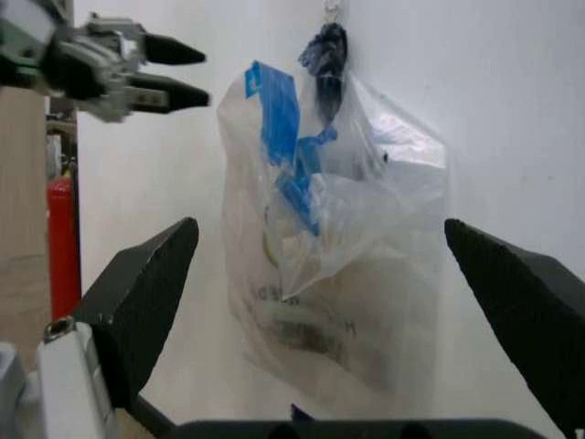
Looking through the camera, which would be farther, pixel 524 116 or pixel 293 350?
pixel 293 350

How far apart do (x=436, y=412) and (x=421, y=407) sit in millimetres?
18

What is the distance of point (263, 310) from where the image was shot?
477 millimetres

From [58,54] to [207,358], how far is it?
452mm

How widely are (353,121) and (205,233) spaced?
0.320 metres

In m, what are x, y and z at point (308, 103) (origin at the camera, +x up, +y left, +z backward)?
(0.125, -0.028, -0.416)

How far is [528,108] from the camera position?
0.293 meters

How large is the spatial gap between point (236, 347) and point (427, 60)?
0.441 metres

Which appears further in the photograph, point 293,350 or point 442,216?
point 293,350

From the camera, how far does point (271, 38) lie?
454 millimetres

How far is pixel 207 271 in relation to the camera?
1.828 feet

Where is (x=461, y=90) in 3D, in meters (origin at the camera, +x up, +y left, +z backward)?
(0.109, -0.191, -0.323)

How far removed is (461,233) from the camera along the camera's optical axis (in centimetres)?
10.9

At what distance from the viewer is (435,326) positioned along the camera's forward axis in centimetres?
33.1

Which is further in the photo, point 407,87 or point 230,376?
point 230,376

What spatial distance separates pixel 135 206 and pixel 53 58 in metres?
0.485

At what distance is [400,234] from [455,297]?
82 mm

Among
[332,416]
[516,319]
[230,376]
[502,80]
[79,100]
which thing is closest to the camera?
[516,319]

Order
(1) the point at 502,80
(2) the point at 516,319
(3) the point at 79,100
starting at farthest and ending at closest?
(1) the point at 502,80, (3) the point at 79,100, (2) the point at 516,319

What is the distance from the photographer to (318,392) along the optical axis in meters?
0.439

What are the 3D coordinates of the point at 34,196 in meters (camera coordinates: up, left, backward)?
(0.116, 1.508, -1.743)

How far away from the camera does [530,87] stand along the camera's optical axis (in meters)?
0.291

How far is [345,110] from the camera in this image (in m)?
0.384
